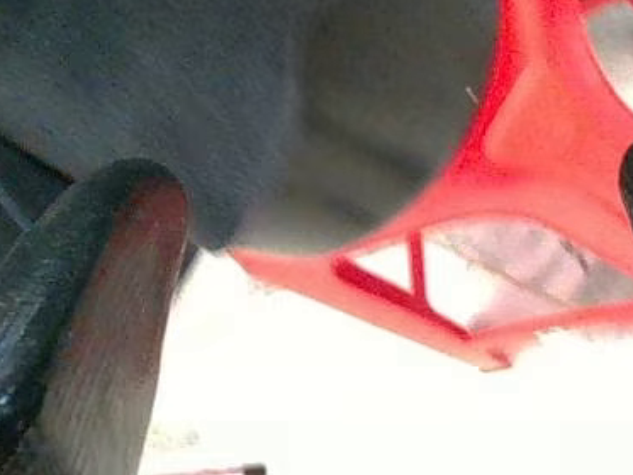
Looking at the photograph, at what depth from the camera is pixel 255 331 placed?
1.126m

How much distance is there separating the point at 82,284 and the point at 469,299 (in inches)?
31.58

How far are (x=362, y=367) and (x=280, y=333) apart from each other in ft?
0.616

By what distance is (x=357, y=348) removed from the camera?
951 mm

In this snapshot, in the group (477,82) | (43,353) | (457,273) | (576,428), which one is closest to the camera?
(43,353)

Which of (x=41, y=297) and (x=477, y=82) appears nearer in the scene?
(x=41, y=297)

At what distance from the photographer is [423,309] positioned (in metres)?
0.635

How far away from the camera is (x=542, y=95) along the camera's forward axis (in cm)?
32.1

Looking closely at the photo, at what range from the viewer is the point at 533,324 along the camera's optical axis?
29.03 inches

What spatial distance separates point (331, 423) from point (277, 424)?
0.115 meters

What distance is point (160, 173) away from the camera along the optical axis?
0.314 ft

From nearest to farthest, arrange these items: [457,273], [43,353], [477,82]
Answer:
[43,353] < [477,82] < [457,273]

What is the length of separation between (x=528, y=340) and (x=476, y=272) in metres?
0.118

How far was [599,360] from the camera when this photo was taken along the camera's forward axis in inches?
27.67

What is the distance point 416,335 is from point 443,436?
23.8 cm

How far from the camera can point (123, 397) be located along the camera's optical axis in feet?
0.243

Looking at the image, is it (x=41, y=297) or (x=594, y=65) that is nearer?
(x=41, y=297)

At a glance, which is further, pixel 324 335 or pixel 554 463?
pixel 324 335

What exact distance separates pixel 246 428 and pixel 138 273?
104.6cm

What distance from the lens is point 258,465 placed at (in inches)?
40.68

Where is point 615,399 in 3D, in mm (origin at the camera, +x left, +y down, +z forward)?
(-302, 164, 683)

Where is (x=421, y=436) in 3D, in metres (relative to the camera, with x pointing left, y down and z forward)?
(-0.129, 0.244, 0.837)

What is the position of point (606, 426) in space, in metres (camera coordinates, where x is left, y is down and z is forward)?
(-0.294, 0.191, 0.684)
